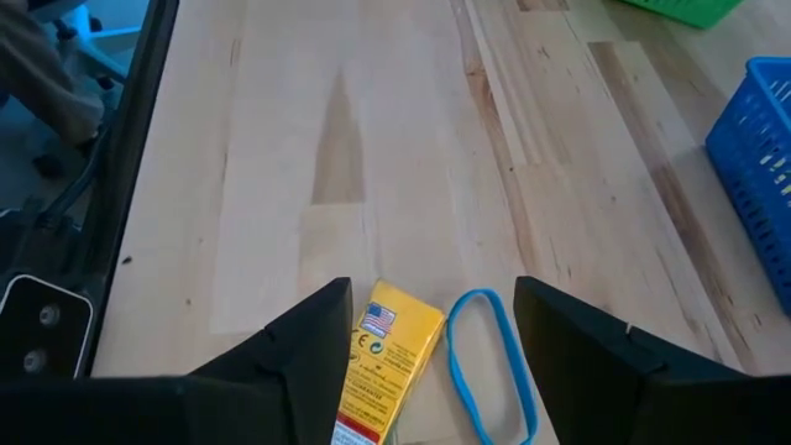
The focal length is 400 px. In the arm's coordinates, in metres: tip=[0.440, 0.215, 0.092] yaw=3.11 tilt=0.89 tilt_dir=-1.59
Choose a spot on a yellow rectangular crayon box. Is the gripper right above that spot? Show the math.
Yellow rectangular crayon box: pixel (397, 331)
Where the gripper would land: (430, 358)
Error right in the image: about -0.015 m
Error up in the image: about 0.011 m
Image right, in the arm's axes = (cos(yaw), sin(yaw)) = (cos(3.11), sin(3.11)) = (-1.000, 0.032)
Image up, in the arm's axes = (-sin(yaw), cos(yaw)) = (-0.032, -1.000)
Move = error right * image right + error up * image up = -0.015 * (-1.000, 0.032) + 0.011 * (-0.032, -1.000) = (0.015, -0.011) m
Goal = tip + move = (0.440, 0.215) + (0.015, -0.011) = (0.455, 0.204) m
Length of the move = sqrt(0.015^2 + (-0.011)^2) = 0.019 m
Lined up (within 0.02 m)? 0.019 < 0.02, so yes
